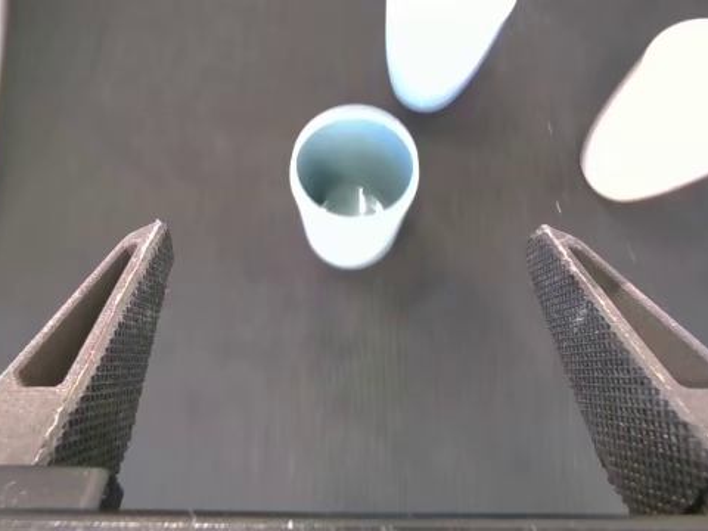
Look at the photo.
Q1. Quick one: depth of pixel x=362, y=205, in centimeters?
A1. About 36.3 centimeters.

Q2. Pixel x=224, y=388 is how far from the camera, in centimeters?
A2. About 32.7 centimeters.

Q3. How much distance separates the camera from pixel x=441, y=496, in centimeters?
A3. About 31.2 centimeters.

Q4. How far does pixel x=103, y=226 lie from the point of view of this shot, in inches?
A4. About 14.2 inches.

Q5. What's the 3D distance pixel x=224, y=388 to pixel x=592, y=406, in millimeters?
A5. About 272 millimeters.

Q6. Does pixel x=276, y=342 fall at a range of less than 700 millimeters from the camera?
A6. Yep.

